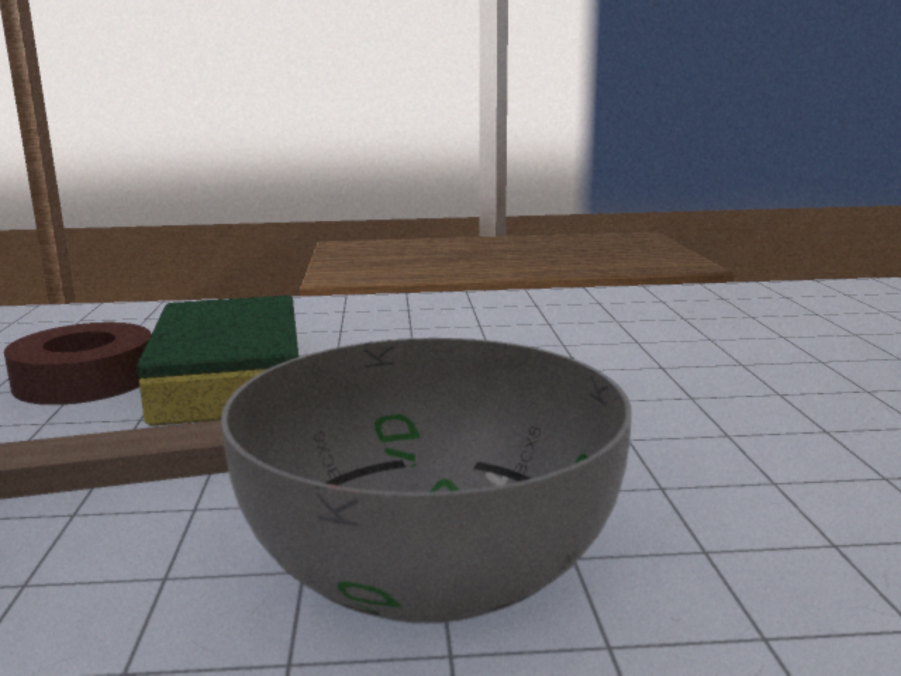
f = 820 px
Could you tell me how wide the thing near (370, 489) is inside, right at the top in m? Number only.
0.108

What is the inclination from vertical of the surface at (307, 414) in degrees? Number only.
11

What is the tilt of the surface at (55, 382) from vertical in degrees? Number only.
0

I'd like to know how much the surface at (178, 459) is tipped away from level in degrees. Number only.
90

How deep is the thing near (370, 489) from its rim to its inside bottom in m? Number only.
0.048

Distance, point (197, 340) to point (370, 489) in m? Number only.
0.129

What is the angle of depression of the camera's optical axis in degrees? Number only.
18

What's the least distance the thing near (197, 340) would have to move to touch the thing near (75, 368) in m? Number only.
0.004

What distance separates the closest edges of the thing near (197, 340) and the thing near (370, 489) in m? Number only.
0.067

